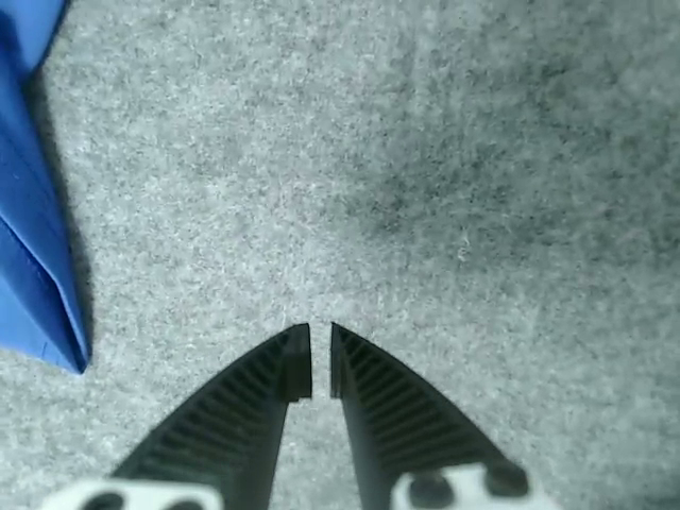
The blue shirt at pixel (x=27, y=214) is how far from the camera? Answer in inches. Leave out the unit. 5.8
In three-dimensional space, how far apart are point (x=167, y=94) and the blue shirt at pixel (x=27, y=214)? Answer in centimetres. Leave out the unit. 5.7
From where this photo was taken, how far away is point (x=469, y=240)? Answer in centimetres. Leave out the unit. 14.7
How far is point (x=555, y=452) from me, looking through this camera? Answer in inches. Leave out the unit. 6.3
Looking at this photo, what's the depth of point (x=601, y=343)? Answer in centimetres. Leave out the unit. 14.9
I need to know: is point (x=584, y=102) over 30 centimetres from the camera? nope
